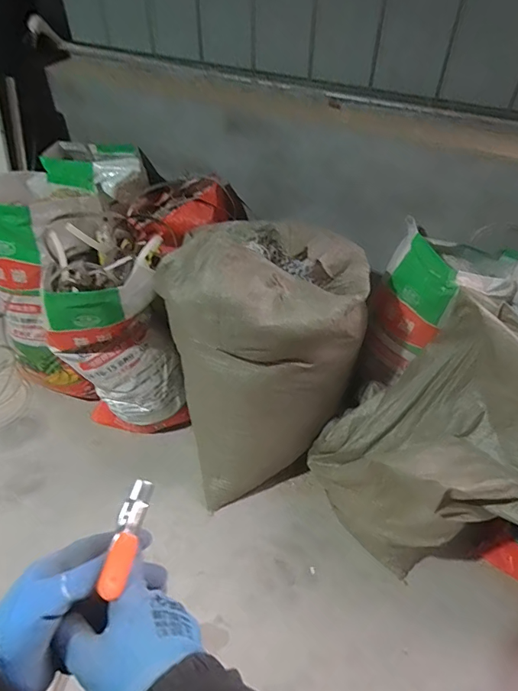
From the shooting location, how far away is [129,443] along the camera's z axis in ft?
5.761

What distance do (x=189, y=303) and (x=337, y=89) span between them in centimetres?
103.4

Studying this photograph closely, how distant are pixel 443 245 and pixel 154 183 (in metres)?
1.156

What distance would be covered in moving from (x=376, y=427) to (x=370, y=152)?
980 millimetres

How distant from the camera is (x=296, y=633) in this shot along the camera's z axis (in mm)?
1354

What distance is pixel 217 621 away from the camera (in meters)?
1.366

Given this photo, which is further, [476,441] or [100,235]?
[100,235]

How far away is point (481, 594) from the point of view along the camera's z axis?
135.1 centimetres

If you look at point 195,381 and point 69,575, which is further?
point 195,381

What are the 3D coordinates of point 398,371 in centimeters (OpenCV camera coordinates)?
(46.3, 8.5, 148.2)

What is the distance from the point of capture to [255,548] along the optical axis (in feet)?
4.957

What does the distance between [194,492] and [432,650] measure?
87.1 cm

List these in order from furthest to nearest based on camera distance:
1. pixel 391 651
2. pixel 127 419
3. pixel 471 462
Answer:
pixel 127 419 → pixel 391 651 → pixel 471 462

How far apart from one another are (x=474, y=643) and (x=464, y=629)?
0.039 m

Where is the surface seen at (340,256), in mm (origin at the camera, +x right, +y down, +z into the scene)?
(237, -259, 1297)

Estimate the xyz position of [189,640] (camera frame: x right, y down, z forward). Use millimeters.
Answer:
(-56, 235, 356)

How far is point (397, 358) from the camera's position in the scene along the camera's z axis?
1.485 metres

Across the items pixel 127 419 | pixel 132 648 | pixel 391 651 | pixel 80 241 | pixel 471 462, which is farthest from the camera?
pixel 127 419

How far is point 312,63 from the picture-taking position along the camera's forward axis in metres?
1.642

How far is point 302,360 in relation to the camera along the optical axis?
4.180 feet

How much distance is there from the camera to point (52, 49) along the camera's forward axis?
6.903 ft

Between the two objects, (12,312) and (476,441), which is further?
(12,312)

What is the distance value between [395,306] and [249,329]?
53.7 centimetres
